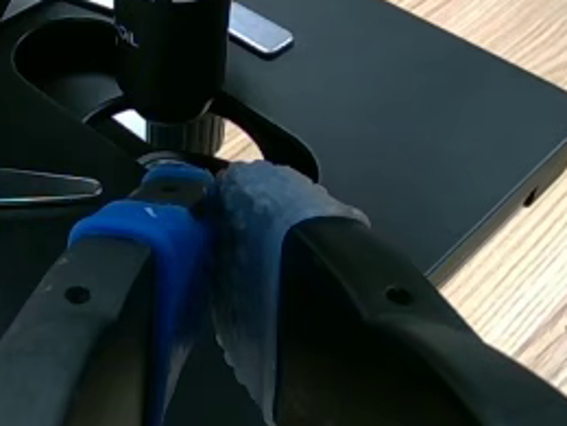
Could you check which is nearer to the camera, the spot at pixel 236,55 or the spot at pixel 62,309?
The spot at pixel 62,309
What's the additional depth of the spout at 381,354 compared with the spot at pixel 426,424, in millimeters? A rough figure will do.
This photo doesn't show any spout.
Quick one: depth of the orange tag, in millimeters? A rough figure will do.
I can't tell, because I don't see any orange tag.
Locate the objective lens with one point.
173,31
